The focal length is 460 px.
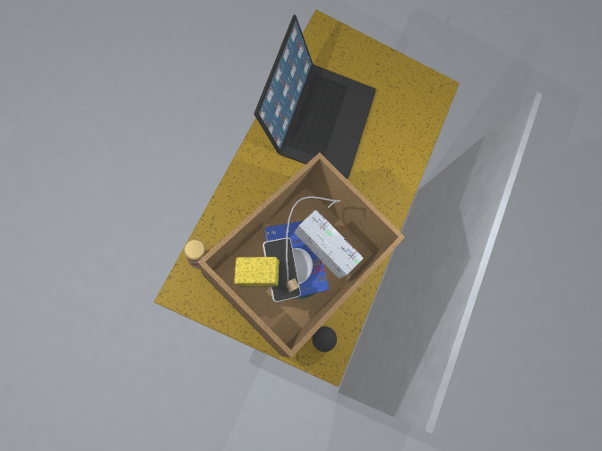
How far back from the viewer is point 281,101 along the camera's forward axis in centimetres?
130.9

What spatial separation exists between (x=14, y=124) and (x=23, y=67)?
0.967 ft

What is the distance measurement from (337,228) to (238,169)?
1.092ft

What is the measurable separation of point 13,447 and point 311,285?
149.3 cm

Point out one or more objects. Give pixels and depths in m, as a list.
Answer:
- ball (324, 339): 1.200 m
- box (328, 244): 1.147 m
- sponge (256, 271): 1.102 m
- can (194, 251): 1.142 m

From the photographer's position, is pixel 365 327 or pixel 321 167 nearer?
pixel 321 167

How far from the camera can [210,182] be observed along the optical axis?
2.23 metres

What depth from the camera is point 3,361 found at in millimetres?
1927

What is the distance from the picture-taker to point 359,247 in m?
1.34

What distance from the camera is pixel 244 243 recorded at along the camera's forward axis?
1.29 metres

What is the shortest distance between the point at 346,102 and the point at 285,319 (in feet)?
2.27

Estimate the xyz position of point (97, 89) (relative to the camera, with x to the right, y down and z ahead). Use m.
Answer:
(-0.974, -0.654, 2.271)

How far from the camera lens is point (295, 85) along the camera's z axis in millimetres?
1370

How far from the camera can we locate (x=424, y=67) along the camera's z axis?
1.53 m

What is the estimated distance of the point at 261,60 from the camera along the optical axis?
243.8 centimetres

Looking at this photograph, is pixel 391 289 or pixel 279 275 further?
pixel 391 289

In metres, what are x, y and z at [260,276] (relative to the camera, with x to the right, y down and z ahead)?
(-0.095, 0.119, 1.097)

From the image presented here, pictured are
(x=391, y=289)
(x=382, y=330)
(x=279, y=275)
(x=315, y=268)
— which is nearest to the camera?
(x=279, y=275)
